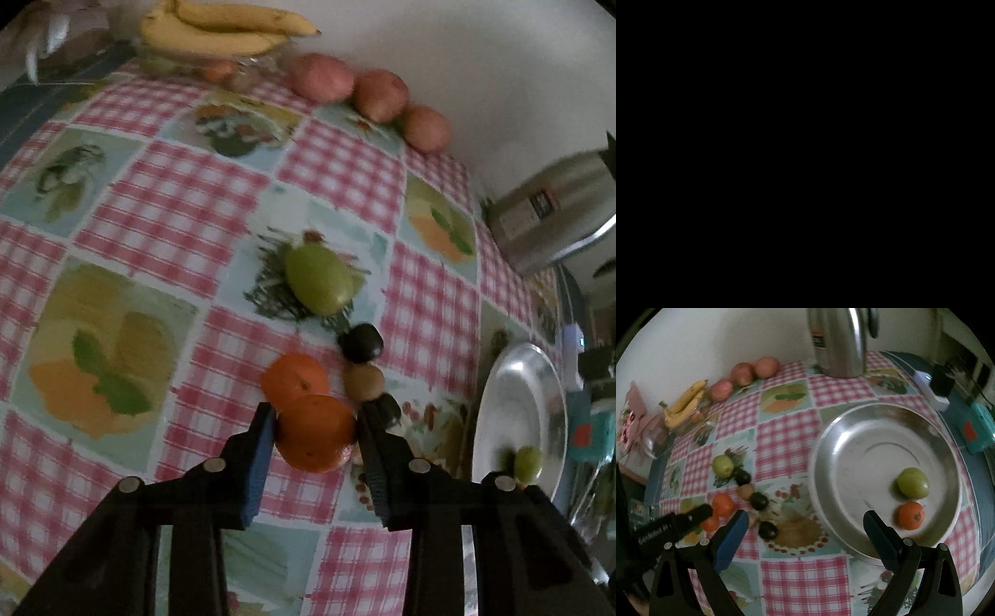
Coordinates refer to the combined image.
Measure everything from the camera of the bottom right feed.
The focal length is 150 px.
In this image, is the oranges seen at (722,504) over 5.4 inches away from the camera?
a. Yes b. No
a
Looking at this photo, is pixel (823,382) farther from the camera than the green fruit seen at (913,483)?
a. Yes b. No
a
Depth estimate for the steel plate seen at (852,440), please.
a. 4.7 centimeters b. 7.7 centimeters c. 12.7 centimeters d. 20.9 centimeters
d
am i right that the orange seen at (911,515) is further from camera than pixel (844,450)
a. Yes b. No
b
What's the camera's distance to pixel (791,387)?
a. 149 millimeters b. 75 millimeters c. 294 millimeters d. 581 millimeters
c
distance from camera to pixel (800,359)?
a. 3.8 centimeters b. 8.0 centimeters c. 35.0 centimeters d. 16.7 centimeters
c
